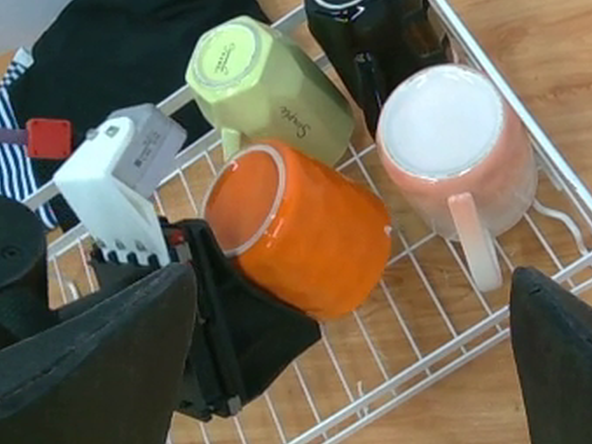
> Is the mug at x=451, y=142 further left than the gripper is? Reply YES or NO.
NO
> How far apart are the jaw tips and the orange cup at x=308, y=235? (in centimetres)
21.5
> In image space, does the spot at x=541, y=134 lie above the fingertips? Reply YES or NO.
YES
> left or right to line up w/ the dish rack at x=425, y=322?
right
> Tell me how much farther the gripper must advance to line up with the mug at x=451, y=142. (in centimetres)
18.5
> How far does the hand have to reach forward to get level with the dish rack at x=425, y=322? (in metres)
0.164
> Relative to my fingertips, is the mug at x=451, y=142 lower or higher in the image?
higher
